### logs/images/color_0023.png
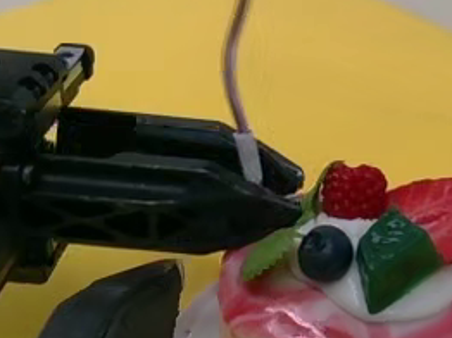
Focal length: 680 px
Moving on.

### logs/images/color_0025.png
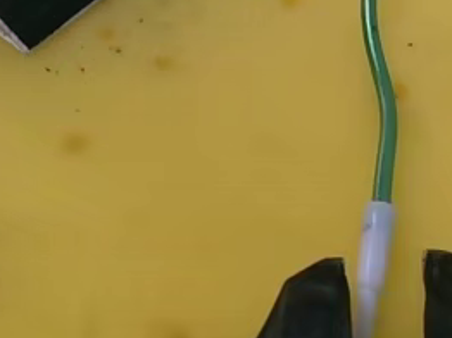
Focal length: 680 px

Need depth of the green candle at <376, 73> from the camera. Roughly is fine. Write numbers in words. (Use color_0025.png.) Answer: thirteen centimetres
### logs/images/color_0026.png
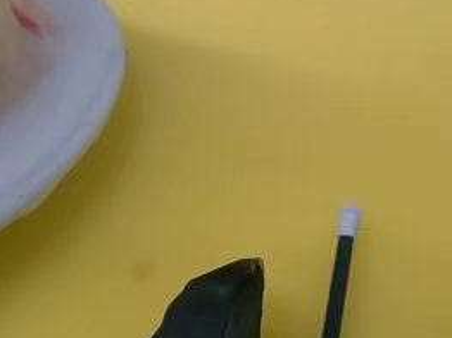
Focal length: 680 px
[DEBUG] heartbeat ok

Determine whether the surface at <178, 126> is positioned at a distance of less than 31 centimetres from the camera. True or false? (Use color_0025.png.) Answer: true
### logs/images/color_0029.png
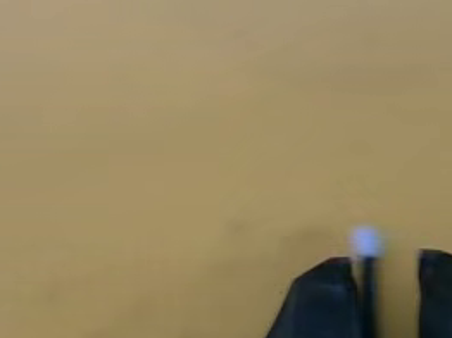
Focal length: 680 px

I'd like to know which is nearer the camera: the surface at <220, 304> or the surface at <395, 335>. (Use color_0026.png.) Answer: the surface at <220, 304>
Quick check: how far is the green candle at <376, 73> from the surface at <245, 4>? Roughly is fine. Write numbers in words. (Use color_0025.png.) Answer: four centimetres
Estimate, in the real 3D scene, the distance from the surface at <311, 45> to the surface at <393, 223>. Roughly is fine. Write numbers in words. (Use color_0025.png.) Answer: five centimetres
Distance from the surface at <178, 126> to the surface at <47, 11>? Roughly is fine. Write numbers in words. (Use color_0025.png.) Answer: four centimetres
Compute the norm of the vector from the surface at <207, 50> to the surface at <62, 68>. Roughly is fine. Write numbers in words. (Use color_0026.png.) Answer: four centimetres
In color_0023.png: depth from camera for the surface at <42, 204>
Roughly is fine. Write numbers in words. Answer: eighteen centimetres
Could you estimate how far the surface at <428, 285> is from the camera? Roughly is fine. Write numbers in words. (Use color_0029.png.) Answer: eight centimetres
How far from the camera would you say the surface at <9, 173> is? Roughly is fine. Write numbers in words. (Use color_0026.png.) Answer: twelve centimetres
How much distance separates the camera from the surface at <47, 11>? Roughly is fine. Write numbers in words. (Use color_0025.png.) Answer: fifteen centimetres
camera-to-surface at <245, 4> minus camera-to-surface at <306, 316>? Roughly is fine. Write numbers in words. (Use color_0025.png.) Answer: seven centimetres
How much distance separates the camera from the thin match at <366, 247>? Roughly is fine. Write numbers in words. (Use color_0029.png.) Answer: eleven centimetres
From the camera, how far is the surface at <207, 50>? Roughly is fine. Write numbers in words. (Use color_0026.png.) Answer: sixteen centimetres
